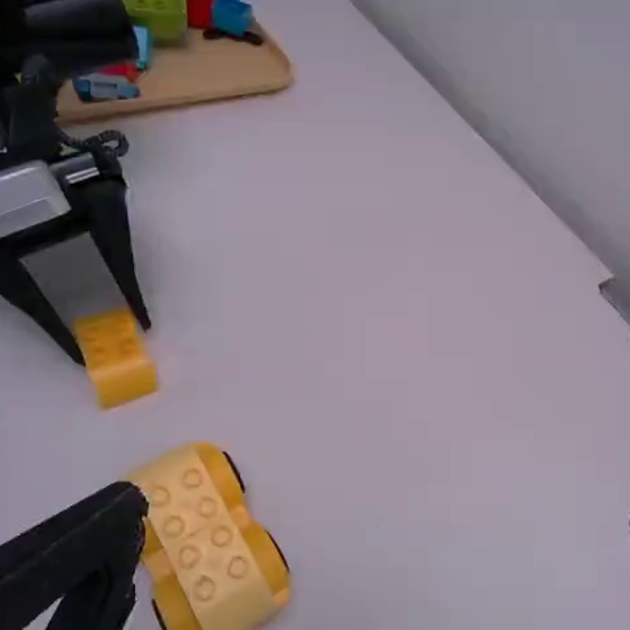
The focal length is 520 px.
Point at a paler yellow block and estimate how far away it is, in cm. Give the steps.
Pixel: (120, 368)
Endpoints: (100, 314), (132, 399)
Size in pixels = √((132 - 100)² + (399 - 314)²) = 91 px
Actual size ≈ 5.5 cm
Distance = focal length · actual size / size in pixels = 520 · 5.5 / 91 = 31.4 cm
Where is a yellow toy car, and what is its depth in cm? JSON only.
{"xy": [217, 567], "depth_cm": 23.4}
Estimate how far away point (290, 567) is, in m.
0.274
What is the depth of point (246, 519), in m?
0.256
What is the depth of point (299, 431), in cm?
31.7
